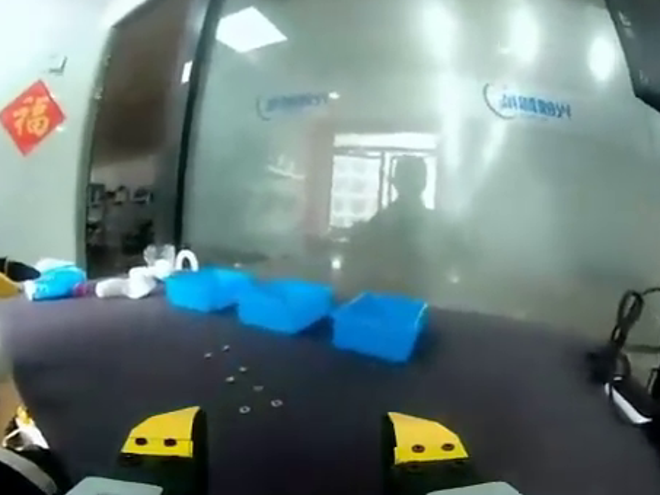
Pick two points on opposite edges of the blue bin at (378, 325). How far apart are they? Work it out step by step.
True size ≈ 11.8 cm
Edges: (333, 315), (419, 334)
Size in pixels = √((419 − 333)² + (334 − 315)²) = 88 px
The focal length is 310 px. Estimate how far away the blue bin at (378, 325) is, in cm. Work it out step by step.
Depth = focal length × true size / size in pixels = 310 × 11.8 / 88 = 41.6 cm
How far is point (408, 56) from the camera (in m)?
0.627
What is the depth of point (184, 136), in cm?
95.0
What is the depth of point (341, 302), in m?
0.711
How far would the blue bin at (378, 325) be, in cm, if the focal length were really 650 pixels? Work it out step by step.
Depth = focal length × true size / size in pixels = 650 × 11.8 / 88 = 87.2 cm
